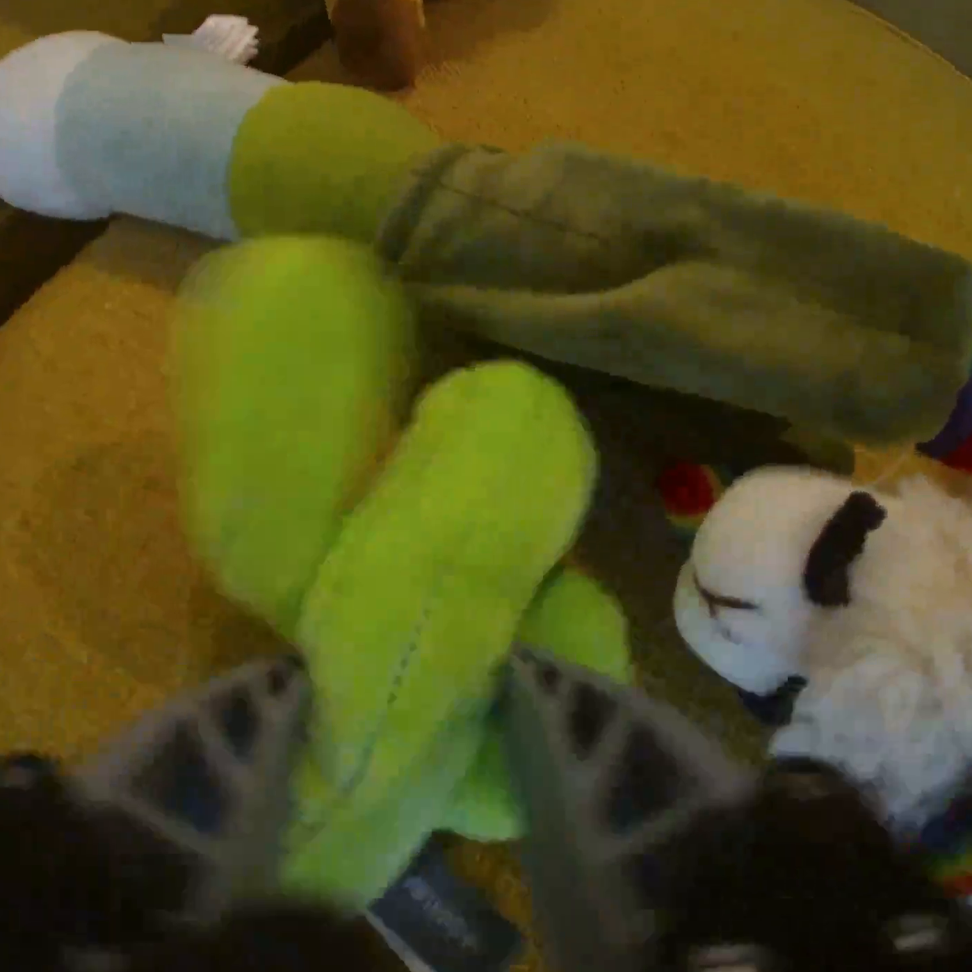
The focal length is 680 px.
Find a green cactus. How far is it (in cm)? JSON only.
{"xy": [399, 518], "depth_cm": 10.3}
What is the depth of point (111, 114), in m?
0.16
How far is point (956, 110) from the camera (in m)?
0.29
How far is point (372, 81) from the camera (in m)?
0.21
